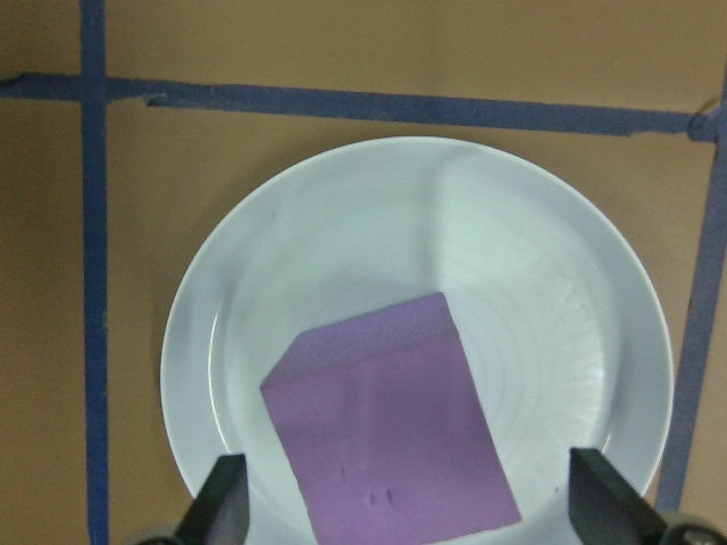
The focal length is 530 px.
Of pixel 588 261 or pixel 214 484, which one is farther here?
pixel 588 261

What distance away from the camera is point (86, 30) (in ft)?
0.677

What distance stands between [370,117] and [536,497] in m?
0.170

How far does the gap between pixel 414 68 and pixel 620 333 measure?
0.131 m

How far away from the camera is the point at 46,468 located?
23.5 cm

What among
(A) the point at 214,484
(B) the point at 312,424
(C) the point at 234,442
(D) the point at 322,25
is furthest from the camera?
(C) the point at 234,442

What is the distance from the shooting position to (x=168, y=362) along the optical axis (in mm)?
215

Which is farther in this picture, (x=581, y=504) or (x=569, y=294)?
(x=569, y=294)

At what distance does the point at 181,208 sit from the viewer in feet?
0.699

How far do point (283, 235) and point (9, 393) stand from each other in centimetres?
14.2

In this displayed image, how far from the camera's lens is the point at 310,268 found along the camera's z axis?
213mm

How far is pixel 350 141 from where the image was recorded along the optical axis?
205mm

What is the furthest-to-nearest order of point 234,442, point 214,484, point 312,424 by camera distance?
point 234,442 > point 312,424 > point 214,484

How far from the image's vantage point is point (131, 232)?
0.217 m

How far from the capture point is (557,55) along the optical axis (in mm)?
197

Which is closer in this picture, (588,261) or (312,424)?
(312,424)

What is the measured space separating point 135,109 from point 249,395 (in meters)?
0.126

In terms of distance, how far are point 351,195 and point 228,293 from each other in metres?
0.065

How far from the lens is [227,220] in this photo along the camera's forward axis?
0.204m

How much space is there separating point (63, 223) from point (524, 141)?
190 mm

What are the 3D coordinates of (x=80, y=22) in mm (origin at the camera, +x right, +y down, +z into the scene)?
(-113, -98, 206)

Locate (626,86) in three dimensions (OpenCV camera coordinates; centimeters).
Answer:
(9.8, -7.0, 19.9)

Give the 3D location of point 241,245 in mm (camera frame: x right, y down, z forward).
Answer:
(-50, -10, 209)
